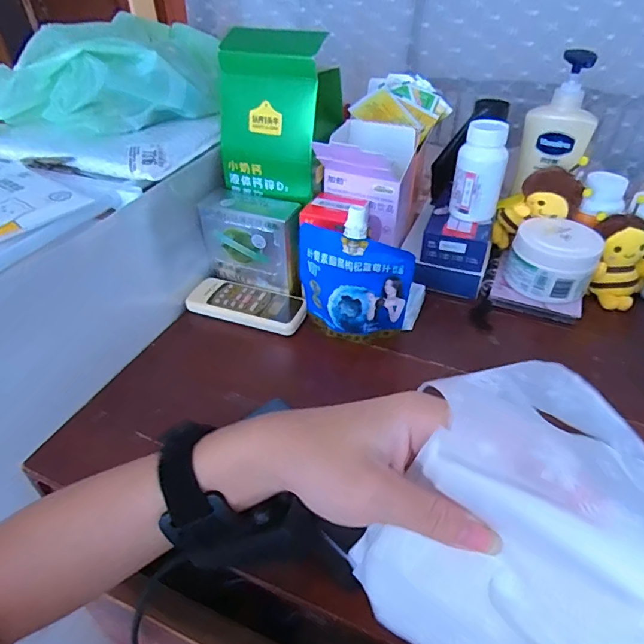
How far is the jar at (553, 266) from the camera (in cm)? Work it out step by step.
Edges: (572, 220), (537, 301)
Physical size ≈ 9.8 cm
Size in the image = √((572 - 537)² + (301 - 220)²) = 88 px
Focal length ≈ 460 px
Depth = focal length · physical size / size in the image = 460 · 9.8 / 88 = 51.2 cm
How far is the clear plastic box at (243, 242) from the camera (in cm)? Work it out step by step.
Edges: (200, 203), (297, 295)
Physical size ≈ 15.2 cm
Size in the image = √((297 - 200)² + (295 - 203)²) = 134 px
Depth = focal length · physical size / size in the image = 460 · 15.2 / 134 = 52.2 cm
